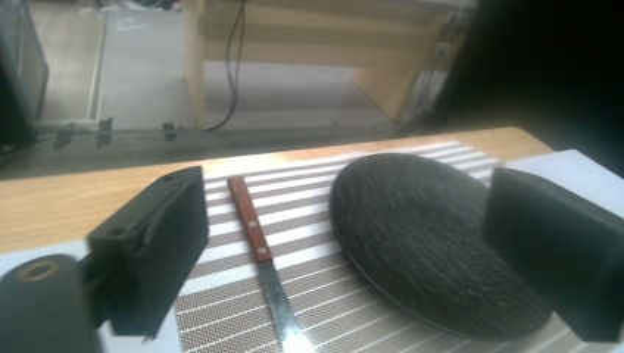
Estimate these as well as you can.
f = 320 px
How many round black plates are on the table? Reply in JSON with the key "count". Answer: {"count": 1}
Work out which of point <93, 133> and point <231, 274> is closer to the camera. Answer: point <231, 274>
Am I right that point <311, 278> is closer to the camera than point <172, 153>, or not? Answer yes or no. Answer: yes
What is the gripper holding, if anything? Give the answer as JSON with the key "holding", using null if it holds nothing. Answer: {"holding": null}
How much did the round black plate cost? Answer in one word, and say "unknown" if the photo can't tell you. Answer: Unknown
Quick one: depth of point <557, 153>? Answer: approximately 51.9 centimeters
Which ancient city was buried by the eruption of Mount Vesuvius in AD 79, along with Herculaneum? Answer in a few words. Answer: The Roman city of Pompeii
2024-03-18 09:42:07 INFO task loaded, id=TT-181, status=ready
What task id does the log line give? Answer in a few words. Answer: The id is TT-181.
